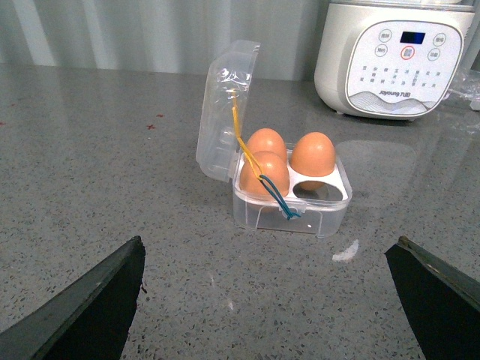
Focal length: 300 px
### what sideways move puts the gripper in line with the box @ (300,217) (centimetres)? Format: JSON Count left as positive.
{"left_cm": -4.0}

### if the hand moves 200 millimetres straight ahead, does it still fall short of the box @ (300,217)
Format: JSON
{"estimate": false}

